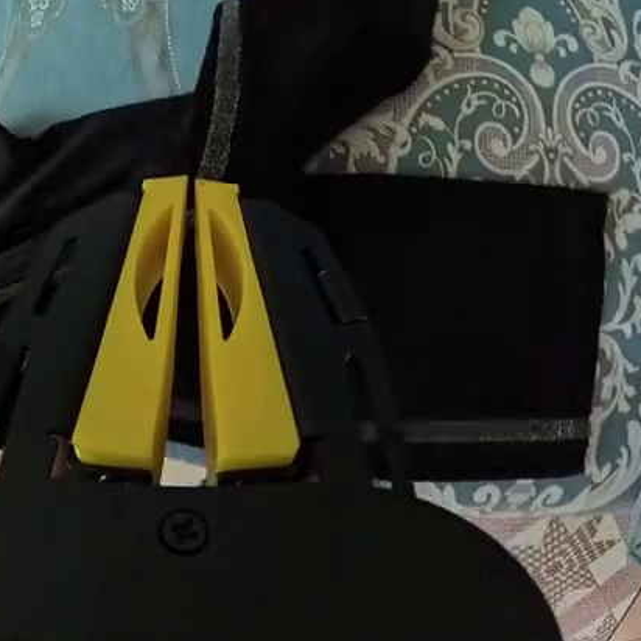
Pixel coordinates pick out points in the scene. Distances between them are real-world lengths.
distance from point (x=353, y=156) to point (x=528, y=448) is roughly 213 mm
From the look of it, point (x=381, y=134) is 259 mm from the camera.
The depth of point (x=308, y=161) is 258 mm.
Point (x=528, y=448) sits 268 mm from the camera.
